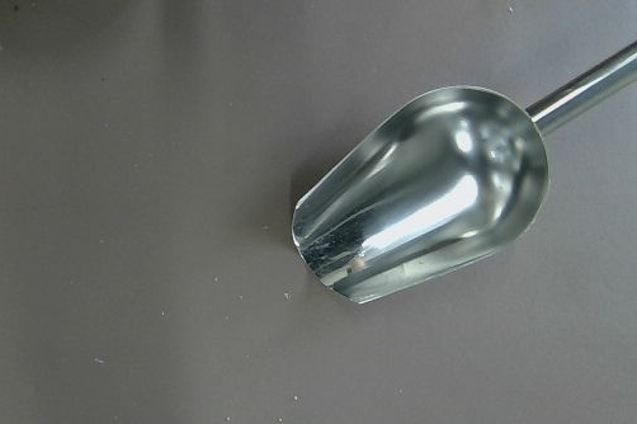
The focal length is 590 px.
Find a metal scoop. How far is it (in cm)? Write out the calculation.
Pixel: (446, 183)
Endpoints: (454, 88), (537, 213)
Apparent size = sqrt((537 - 454)**2 + (213 - 88)**2) = 150 px
Real size ~ 8.6 cm
Depth = focal length * real size / apparent size = 590 * 8.6 / 150 = 33.8 cm
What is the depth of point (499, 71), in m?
0.364
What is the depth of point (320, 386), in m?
0.360
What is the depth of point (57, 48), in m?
0.349
